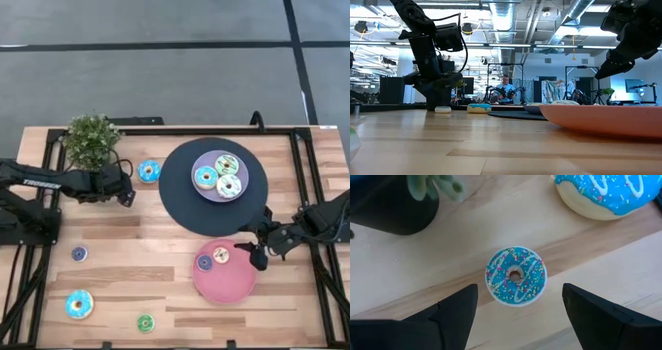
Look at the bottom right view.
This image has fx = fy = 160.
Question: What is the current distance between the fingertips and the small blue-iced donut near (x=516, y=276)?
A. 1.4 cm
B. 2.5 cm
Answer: B

